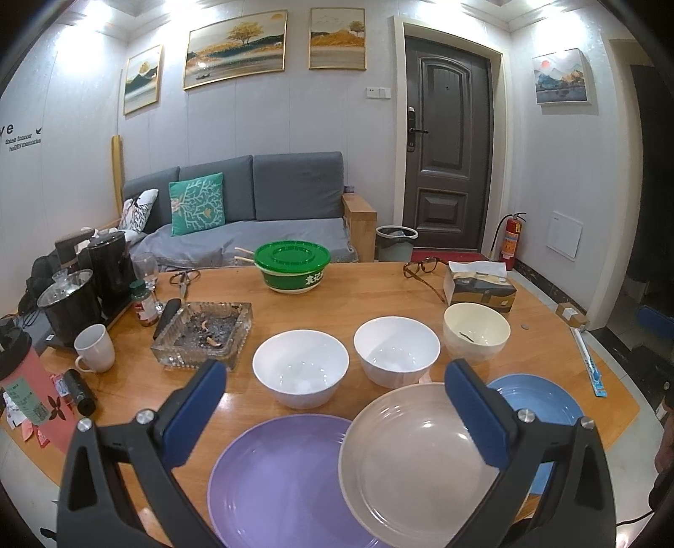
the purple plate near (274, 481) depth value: 0.209 metres.
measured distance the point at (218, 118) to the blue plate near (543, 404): 2.154 metres.
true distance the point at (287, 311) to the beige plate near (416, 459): 0.374 metres.
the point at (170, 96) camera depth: 1.274 metres.
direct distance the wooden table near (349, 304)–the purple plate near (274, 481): 0.385 metres.
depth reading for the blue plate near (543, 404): 0.260 metres.
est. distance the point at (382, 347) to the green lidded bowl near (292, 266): 0.263 metres.
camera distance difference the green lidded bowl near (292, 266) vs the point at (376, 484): 0.356 metres.
